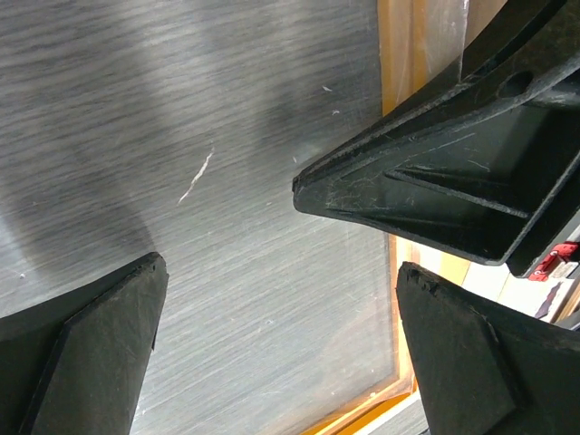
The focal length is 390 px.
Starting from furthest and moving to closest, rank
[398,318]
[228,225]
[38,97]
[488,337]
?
[398,318] → [228,225] → [38,97] → [488,337]

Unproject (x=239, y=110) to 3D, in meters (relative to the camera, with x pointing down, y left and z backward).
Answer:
(-0.039, 0.018, -0.142)

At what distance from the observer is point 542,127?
120mm

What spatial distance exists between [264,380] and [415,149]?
0.167 meters

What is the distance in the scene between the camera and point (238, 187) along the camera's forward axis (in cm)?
15.8

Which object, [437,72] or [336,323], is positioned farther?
[336,323]

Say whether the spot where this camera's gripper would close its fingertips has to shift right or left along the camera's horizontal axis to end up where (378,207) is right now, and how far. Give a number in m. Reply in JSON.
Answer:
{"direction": "right", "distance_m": 0.037}

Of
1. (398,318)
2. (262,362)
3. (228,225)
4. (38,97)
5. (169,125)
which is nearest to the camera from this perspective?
(38,97)

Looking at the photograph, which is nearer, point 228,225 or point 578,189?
point 578,189

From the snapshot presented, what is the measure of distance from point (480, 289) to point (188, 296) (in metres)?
0.227

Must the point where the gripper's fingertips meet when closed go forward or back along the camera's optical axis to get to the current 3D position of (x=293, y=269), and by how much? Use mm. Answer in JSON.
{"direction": "forward", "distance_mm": 47}

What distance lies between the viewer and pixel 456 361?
0.095 m

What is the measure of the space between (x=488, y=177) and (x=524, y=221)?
0.062 feet

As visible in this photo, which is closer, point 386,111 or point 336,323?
point 386,111

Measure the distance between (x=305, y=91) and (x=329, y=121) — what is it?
0.018m

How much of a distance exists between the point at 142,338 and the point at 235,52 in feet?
0.325

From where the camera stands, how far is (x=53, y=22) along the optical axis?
0.105 m

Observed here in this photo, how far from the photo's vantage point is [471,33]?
0.552ft

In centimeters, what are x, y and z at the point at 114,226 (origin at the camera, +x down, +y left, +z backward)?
(0.3, 6.4, -14.2)

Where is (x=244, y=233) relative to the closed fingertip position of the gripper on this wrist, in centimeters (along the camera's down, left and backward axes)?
(-1.2, 1.6, -2.2)

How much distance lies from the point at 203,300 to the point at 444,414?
0.368ft

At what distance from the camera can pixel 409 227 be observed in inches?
5.85

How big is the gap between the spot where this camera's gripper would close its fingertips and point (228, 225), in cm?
3.1

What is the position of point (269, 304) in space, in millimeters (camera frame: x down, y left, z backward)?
(45, 10, -201)

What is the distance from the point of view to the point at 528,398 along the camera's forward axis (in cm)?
6.8

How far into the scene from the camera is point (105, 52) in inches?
4.48

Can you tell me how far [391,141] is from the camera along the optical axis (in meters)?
0.129
